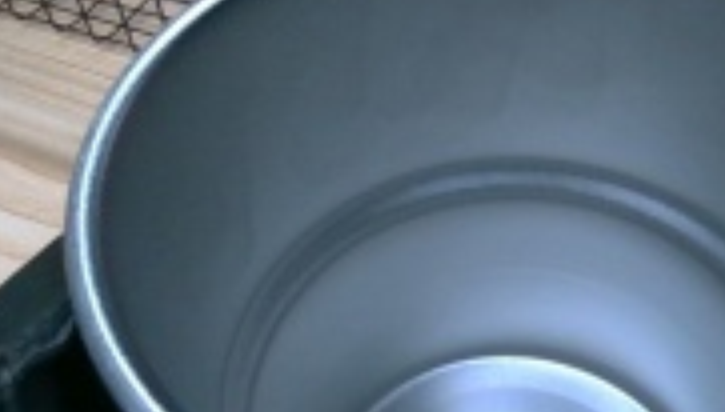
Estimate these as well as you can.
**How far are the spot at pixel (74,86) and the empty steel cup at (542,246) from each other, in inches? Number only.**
5.8

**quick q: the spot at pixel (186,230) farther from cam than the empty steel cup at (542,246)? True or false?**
false

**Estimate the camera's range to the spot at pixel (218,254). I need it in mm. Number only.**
94

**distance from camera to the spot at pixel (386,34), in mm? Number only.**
98

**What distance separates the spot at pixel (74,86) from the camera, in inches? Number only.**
8.8

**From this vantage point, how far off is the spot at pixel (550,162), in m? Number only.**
0.109

